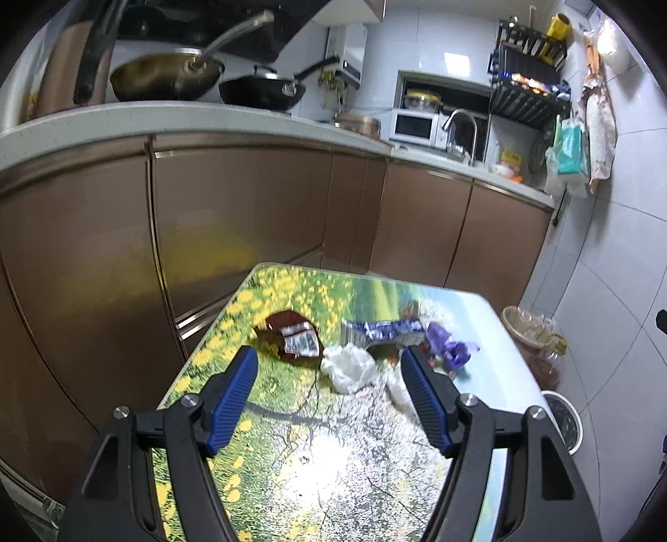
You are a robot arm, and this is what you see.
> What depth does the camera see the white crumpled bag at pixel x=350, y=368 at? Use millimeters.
The estimated depth of the white crumpled bag at pixel x=350, y=368 from the camera is 312 millimeters.
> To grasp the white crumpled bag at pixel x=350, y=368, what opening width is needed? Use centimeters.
Width-wise, the white crumpled bag at pixel x=350, y=368 comes in at 6 centimeters.
